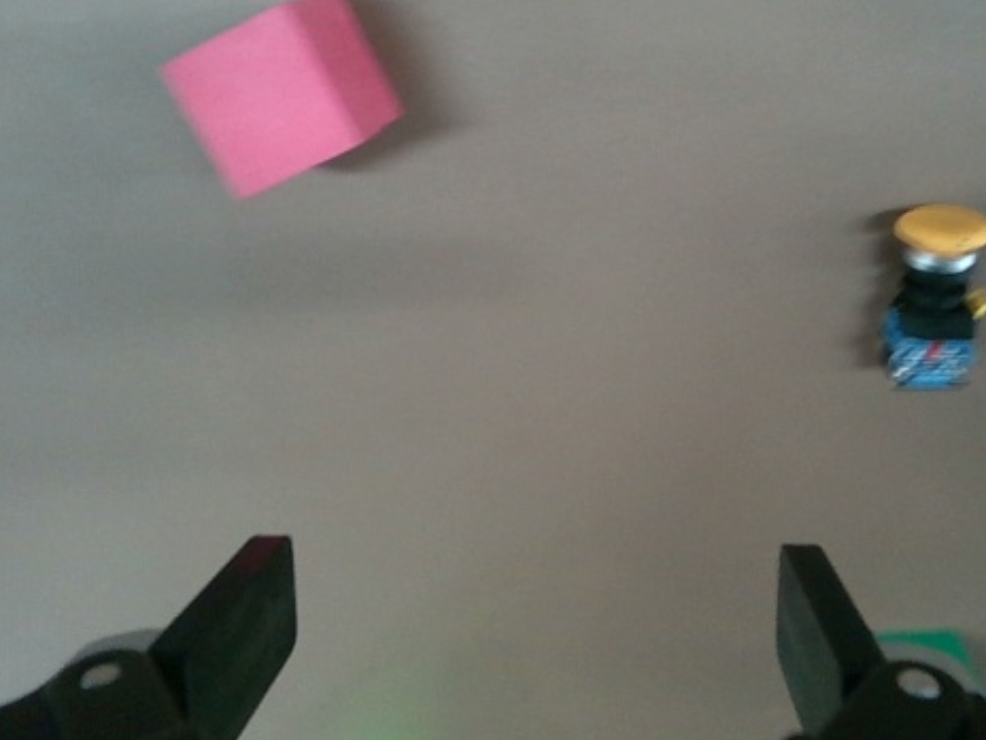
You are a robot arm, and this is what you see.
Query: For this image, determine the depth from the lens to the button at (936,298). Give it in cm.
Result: 35.9 cm
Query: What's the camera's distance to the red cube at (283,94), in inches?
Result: 12.5 in
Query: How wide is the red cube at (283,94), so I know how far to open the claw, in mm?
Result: 79 mm
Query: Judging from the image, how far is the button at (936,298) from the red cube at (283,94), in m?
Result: 0.284 m
